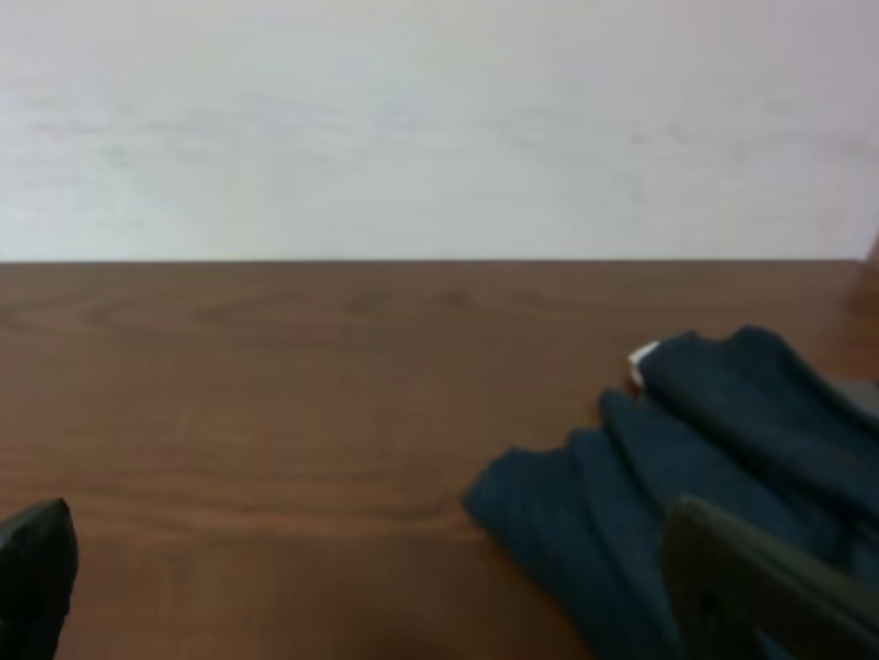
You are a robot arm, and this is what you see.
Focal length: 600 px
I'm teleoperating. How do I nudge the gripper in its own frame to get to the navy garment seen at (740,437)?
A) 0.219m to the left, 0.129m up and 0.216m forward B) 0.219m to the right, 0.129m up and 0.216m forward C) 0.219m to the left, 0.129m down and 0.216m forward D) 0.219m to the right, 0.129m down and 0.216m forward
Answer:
D
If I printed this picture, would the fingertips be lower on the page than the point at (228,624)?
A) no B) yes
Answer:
A
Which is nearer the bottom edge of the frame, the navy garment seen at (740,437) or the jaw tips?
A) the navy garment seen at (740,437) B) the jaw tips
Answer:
B
